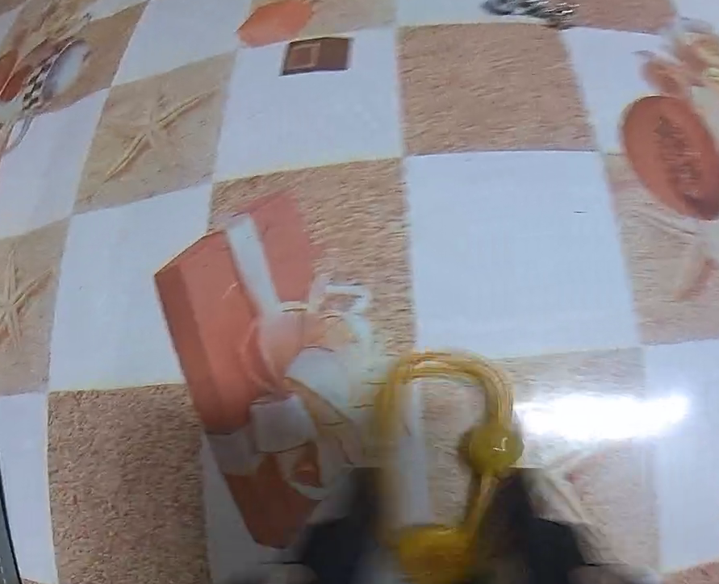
From where the picture was taken, the bead at [495, 448] is about 12 centimetres away.
The surface at [325, 90] lies at a distance from the bead at [495, 448] of about 13 centimetres.
The distance from the camera to the surface at [528, 41] is 17 centimetres.
Measured from the camera, the farther of the surface at [673, 419] and the surface at [325, 90] is the surface at [325, 90].
Measured from the camera, the surface at [256, 385] is 14 centimetres away.
Between the surface at [38, 509] and the surface at [133, 60], the one closer to the camera is the surface at [38, 509].
